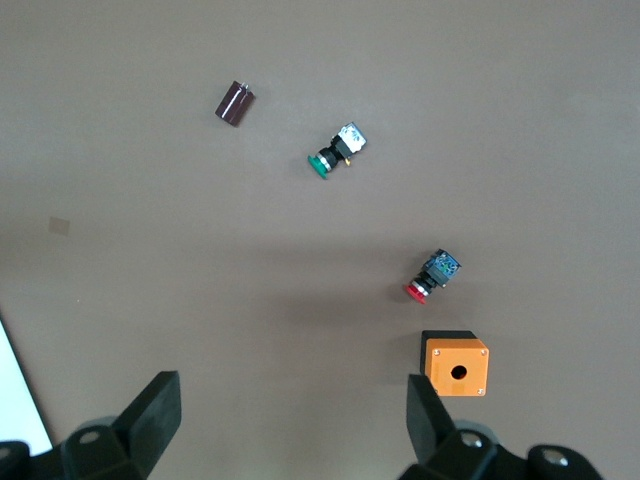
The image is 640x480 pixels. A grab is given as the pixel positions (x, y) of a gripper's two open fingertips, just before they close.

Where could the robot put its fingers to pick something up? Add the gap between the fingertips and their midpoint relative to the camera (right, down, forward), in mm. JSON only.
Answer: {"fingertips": [[325, 136], [351, 169]], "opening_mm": 59, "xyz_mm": [22, -122, 534]}

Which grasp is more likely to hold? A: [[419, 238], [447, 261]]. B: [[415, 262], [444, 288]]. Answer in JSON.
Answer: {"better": "B", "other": "finger_hits_object"}

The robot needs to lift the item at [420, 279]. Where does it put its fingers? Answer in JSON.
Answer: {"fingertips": [[414, 262], [439, 291]]}

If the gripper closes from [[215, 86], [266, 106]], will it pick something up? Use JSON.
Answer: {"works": true}

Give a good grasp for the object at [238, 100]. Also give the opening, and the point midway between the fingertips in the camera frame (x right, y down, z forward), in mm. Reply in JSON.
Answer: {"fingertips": [[220, 94], [251, 115]], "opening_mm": 51, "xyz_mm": [-118, -187, 527]}

